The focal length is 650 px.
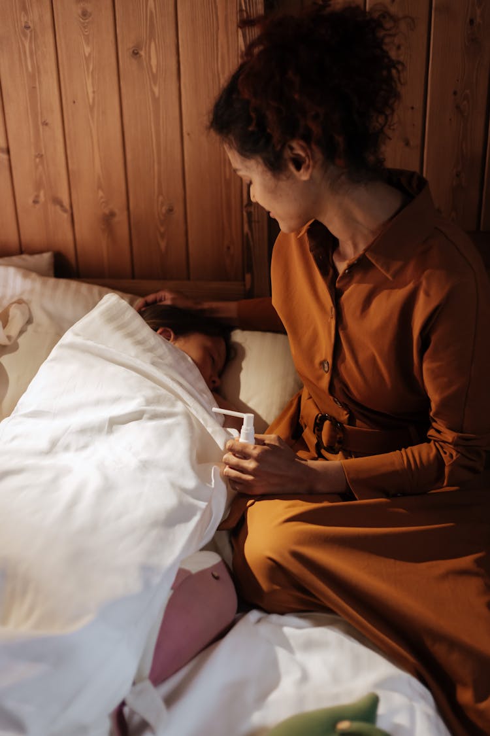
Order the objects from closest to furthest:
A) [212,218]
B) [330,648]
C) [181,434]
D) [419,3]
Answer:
1. [330,648]
2. [181,434]
3. [419,3]
4. [212,218]

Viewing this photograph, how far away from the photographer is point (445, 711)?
89cm

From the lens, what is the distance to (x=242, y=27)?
1062mm

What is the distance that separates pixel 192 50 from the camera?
1556 mm

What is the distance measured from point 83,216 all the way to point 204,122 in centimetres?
42

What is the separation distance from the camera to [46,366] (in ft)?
4.21

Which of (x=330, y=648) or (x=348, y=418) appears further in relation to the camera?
(x=348, y=418)

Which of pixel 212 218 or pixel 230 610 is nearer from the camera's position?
pixel 230 610

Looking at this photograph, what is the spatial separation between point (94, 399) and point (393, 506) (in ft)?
1.83

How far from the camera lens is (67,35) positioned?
1607 mm

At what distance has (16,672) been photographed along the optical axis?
73cm

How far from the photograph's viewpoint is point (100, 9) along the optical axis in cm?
157

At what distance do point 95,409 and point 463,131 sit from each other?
3.41 feet

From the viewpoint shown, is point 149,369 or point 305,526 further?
point 149,369

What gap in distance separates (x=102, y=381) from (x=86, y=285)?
1.71 ft

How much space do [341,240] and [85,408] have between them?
1.80 feet

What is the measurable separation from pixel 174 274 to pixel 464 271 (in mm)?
922

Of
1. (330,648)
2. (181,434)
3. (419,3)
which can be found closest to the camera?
(330,648)

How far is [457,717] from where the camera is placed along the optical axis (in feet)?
2.98

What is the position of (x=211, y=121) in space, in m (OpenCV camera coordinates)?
(-0.06, -0.41, 1.08)

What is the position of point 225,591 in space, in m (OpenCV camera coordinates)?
(-0.03, 0.35, 1.03)

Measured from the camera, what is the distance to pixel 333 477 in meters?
1.12

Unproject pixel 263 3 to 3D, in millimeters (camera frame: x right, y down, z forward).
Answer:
(42, -818, 1457)
